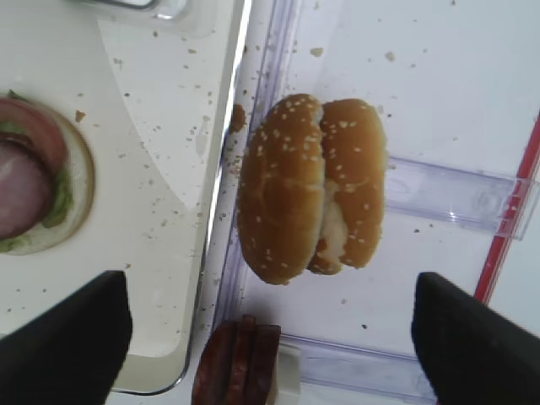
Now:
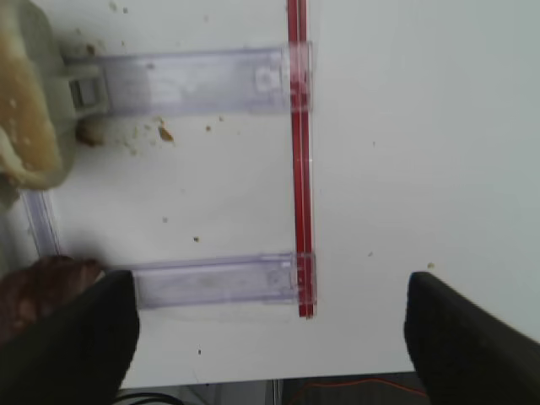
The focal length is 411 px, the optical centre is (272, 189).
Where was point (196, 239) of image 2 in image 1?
[364, 325]
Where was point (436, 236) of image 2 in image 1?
out of view
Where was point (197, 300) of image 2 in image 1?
[343, 382]
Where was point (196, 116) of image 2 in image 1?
[411, 217]
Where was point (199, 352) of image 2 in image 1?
out of view
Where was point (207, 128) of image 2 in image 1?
[416, 230]
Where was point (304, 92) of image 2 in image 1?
[515, 221]
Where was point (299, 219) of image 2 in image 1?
hidden
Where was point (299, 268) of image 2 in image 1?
hidden
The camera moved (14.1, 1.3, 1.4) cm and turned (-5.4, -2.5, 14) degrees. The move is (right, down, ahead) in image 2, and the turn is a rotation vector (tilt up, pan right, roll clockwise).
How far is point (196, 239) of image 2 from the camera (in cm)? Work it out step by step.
In image 1: (364, 325)
Lens distortion: small
Corrected for the turn = (364, 325) rotated by (5.4, 2.5, -14) degrees = (406, 257)
Shift in x = 406 − 196 = 210 px
Pixels from centre = 406 − 272 = 134 px
Depth = (focal length × move right − pixels from centre × move ahead) / shift = (411 × 14.1 − 134 × 1.4) / 210 = (5795.1 − 187.6) / 210 = 5607.5 / 210 = 26.7 cm
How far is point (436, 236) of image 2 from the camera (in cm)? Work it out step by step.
In image 1: out of view, so can't triangulate
Depth ≈ 27.2 cm
